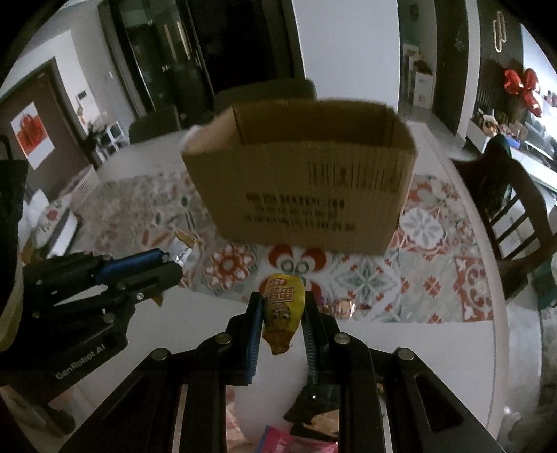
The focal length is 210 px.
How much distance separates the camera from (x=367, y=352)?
6.6cm

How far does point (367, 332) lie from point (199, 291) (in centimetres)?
21.7

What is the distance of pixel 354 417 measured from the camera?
0.131ft

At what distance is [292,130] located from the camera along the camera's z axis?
28.7cm

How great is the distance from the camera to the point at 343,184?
179 millimetres

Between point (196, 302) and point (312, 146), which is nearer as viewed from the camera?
point (312, 146)

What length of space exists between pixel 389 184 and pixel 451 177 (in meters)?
0.32

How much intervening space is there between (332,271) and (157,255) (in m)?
0.20

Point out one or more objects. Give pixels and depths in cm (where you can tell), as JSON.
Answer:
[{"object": "cardboard box", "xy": [306, 188], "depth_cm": 19.5}, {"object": "yellow packet", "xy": [283, 310], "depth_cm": 9.5}, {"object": "pink packet", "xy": [282, 441]}, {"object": "foil-wrapped candy", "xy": [339, 307], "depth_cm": 21.1}]

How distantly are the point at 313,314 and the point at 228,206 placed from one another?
18.7 cm

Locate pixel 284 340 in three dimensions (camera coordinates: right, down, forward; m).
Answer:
(0.001, 0.048, 0.096)

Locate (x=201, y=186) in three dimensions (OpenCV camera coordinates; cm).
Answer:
(-9.1, -6.1, 22.6)

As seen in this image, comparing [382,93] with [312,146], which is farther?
[382,93]

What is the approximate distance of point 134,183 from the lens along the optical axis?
51.5 centimetres

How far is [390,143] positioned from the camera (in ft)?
0.75

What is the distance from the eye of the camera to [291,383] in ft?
0.61

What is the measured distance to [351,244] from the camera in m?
0.25
